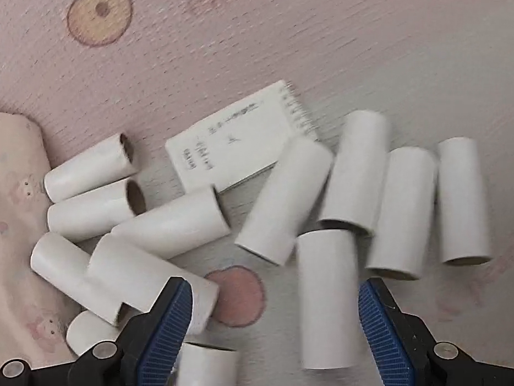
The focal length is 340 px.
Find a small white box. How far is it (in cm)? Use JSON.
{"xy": [240, 144], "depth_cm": 32.0}
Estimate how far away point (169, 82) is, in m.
0.311
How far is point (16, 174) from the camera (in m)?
0.258
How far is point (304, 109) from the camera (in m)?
0.330
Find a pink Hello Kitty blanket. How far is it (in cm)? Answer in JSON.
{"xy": [275, 12], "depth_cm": 30.0}
